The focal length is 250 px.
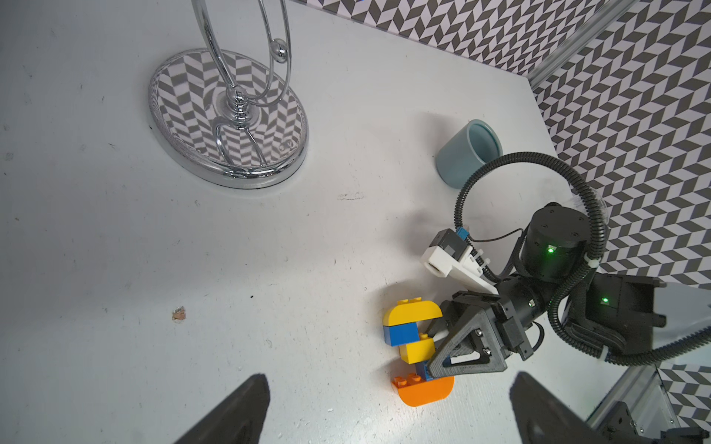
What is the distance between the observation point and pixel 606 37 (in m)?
0.59

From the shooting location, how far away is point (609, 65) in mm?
592

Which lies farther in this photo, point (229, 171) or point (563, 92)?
point (563, 92)

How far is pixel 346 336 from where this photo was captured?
0.904 feet

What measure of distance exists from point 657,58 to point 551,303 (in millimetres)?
640

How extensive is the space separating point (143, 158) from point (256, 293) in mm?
158

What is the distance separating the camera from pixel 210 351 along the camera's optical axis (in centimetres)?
21.8

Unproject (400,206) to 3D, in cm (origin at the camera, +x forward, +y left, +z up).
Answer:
(36.1, -3.9, 4.0)

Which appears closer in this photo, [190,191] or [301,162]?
[190,191]

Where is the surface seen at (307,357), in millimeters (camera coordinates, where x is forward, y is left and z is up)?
(252, 67, -115)

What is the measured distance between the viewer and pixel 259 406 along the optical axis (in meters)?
0.08

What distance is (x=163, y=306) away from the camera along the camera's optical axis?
0.696 ft

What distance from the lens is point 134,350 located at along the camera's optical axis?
0.20 metres

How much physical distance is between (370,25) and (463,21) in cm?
20.3

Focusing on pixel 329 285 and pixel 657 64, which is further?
pixel 657 64

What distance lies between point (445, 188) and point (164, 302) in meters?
0.38

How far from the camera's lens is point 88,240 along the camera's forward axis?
0.20 metres
